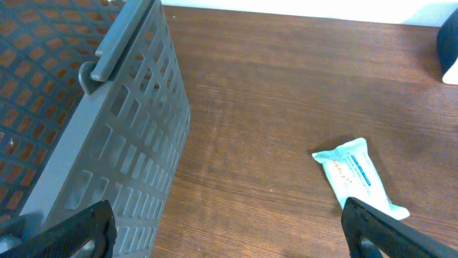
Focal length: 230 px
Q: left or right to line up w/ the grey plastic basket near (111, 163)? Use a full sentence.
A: With respect to the fingers, the grey plastic basket near (111, 163) is located on the left.
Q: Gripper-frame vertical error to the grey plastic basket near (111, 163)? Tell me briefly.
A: Move 0.038 m down.
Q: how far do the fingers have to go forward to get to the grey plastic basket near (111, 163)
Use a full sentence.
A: The gripper's remaining advance to be level with the grey plastic basket near (111, 163) is 0.090 m.
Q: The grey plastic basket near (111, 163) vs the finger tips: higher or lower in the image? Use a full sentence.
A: In the image, the grey plastic basket near (111, 163) appears higher than the finger tips.
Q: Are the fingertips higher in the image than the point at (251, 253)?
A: Yes.
